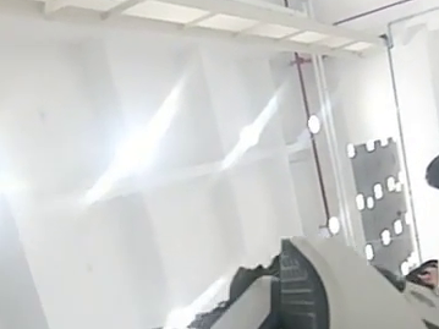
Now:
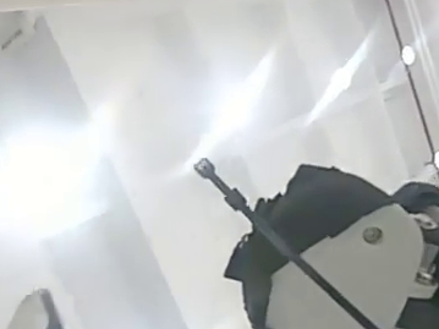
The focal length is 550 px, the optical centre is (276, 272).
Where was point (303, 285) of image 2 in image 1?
moved
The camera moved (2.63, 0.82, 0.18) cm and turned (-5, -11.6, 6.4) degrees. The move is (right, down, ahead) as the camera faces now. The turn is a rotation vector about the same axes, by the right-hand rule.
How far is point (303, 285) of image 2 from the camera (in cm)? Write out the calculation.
In image 1: it moved, so can't triangulate
Estimated depth ≈ 15.9 cm
